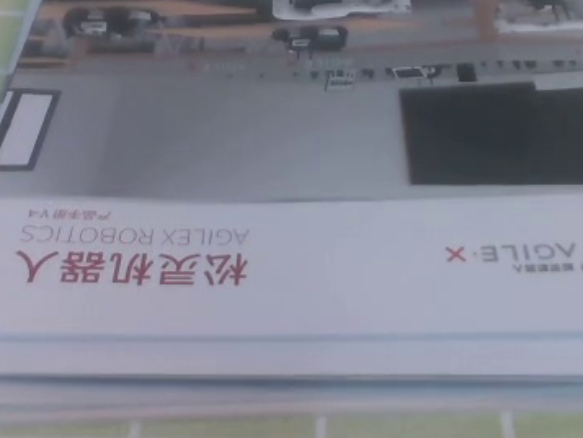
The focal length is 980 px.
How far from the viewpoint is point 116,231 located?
287 mm

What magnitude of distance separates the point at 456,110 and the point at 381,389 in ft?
0.361

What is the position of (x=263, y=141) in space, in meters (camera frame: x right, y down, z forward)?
(-0.009, -0.025, 0.315)

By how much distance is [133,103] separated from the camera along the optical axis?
1.080 feet

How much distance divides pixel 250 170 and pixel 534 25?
127mm

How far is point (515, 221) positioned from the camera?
28.7 cm

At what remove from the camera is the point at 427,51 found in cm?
34.9

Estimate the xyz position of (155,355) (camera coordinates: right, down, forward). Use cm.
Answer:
(-3.5, 3.6, 25.9)

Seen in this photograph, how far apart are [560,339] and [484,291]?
0.078 ft

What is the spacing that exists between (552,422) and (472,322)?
3.2cm

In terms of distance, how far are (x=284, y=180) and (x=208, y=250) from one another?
0.119ft

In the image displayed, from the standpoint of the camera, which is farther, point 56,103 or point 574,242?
point 56,103

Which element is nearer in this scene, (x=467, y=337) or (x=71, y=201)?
(x=467, y=337)

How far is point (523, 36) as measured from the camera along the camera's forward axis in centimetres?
35.3

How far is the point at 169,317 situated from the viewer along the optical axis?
10.46 inches

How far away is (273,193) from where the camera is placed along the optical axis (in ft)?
0.977

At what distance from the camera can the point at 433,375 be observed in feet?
0.829

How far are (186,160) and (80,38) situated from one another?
7.9 cm

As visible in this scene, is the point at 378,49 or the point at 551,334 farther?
the point at 378,49

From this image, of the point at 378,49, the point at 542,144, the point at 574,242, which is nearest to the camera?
the point at 574,242

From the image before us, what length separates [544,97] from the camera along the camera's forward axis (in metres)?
0.327

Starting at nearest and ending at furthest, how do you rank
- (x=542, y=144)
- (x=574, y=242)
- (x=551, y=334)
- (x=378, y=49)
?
(x=551, y=334) < (x=574, y=242) < (x=542, y=144) < (x=378, y=49)

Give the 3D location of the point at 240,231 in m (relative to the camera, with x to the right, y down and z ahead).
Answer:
(-0.015, 0.004, 0.287)
